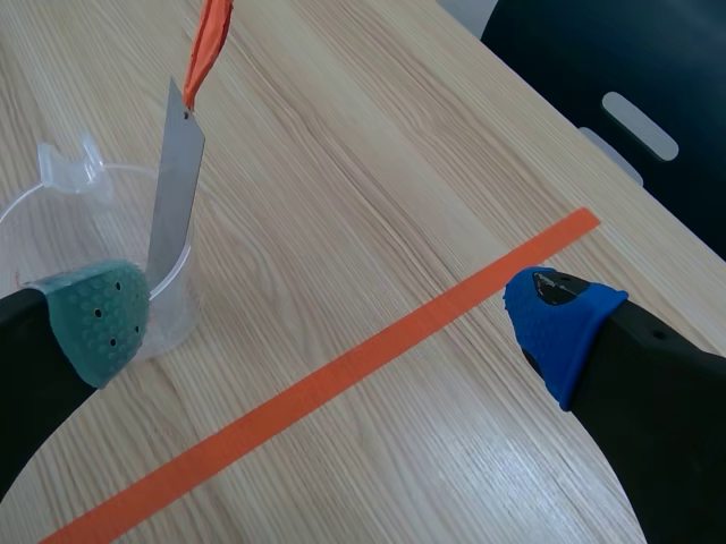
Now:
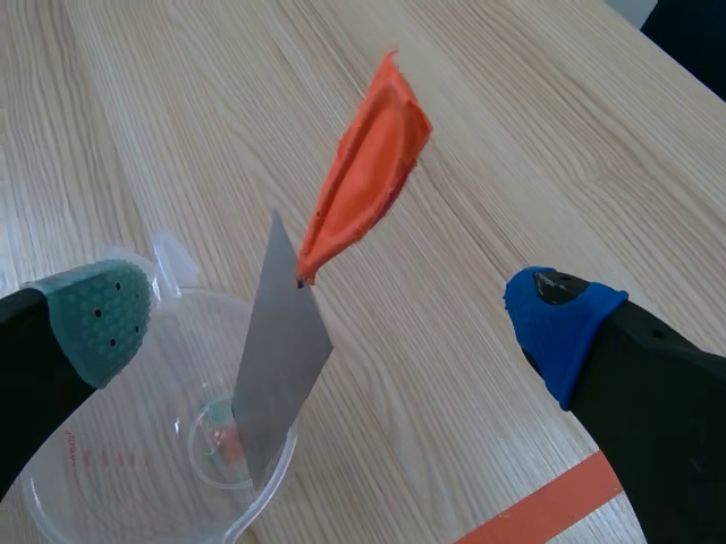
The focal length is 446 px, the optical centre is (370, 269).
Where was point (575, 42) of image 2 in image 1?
[421, 36]
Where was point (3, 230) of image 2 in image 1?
out of view
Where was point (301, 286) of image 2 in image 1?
[187, 117]
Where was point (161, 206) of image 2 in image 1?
[81, 146]
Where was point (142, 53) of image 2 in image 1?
[58, 27]
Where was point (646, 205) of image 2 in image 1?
[467, 147]
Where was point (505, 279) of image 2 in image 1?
[363, 195]
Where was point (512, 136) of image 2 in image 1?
[371, 99]
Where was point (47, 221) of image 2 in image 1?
out of view
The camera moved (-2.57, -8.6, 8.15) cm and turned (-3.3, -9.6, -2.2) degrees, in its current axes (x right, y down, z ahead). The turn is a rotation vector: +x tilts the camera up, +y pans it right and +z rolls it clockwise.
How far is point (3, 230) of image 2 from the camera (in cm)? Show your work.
Same point in image 1: out of view, so can't triangulate
Depth ≈ 29.4 cm
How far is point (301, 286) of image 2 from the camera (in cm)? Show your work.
Same point in image 1: (187, 117)
Lens distortion: small
Corrected for the turn = (187, 117) rotated by (3.3, 9.6, 2.2) degrees = (273, 91)
Parallax in y = 91 - 286 = -195 px
Pixels from centre = 91 - 269 = -178 px
Depth = (focal length * move down - pixels from centre * move ahead) / parallax = (446 * (-8.6) - (-178) * 8.15) / (-195) = (-3835.6 - (-1450.7)) / (-195) = -2384.9 / (-195) = 12.2 cm
